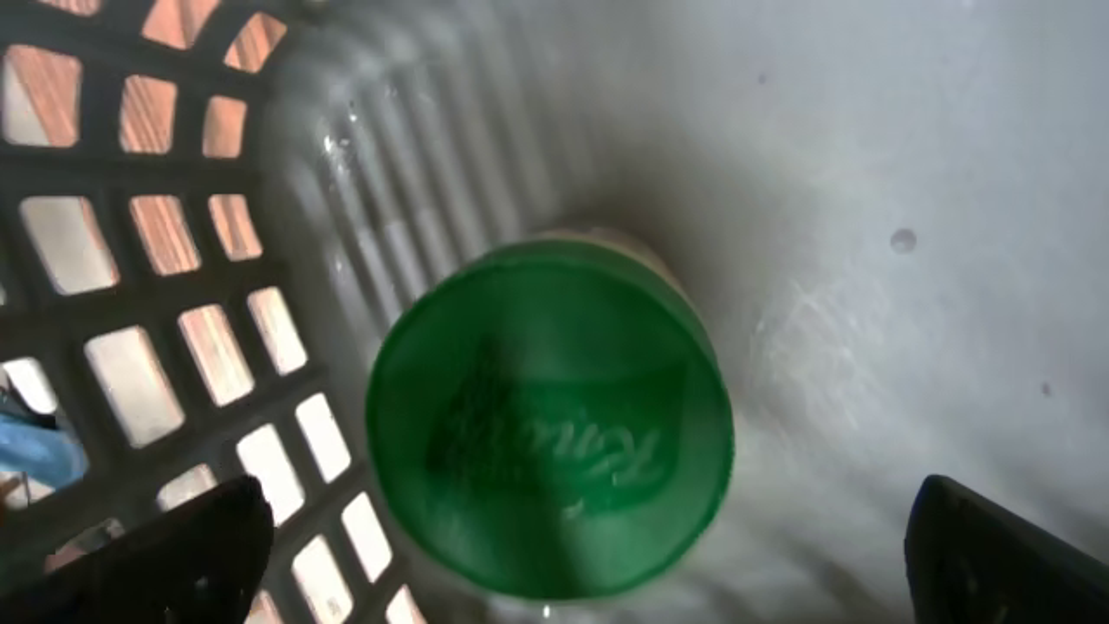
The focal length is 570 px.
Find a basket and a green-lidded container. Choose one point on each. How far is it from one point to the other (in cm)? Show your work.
Basket: pixel (156, 347), depth ≈ 13.1 cm
Green-lidded container: pixel (553, 446), depth ≈ 9.7 cm
Difference in the image plane ≈ 9.4 cm
Depth difference = 13.1 - 9.7 = 3.4 cm
Total distance = √(difference in the image plane² + depth difference²) = √(9.4² + 3.4²) = 10.0 cm
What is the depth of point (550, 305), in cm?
9.1
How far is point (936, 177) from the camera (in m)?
0.156
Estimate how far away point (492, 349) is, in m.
0.094
